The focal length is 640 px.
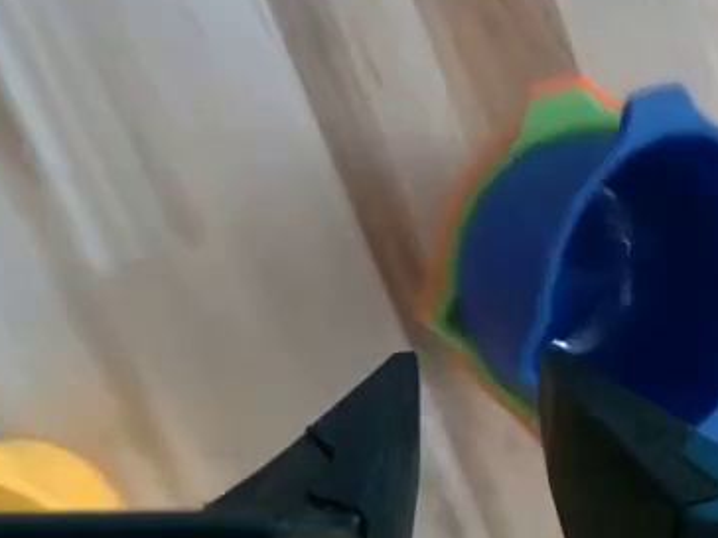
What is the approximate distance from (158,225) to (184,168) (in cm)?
2.1

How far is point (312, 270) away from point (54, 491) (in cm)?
10.3

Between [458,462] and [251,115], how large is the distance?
0.14 metres

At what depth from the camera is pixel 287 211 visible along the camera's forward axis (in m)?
0.22

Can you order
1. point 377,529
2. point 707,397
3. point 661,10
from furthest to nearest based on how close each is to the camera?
point 661,10 > point 707,397 > point 377,529

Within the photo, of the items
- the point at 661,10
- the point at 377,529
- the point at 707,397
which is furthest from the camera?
the point at 661,10

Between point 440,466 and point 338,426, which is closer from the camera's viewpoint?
point 338,426

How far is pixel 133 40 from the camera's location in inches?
8.47

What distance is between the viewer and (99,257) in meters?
0.22

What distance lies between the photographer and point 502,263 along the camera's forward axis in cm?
14.1

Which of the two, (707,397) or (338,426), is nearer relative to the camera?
(338,426)

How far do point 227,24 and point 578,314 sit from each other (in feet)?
0.48

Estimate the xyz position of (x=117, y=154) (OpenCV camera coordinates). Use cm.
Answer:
(-7.9, -3.8, 21.9)

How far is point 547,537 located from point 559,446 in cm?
16.2

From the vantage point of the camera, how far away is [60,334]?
0.23 m

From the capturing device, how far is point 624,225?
187 millimetres

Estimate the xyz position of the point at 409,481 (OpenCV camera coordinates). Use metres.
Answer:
(0.007, 0.028, 0.084)

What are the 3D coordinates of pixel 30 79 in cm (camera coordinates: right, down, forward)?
(-10.5, -6.1, 21.8)

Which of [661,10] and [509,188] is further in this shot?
[661,10]

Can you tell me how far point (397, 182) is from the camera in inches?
8.52

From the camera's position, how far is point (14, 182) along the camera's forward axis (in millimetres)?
222

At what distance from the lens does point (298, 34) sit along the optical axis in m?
0.21

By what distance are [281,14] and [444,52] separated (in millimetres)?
55
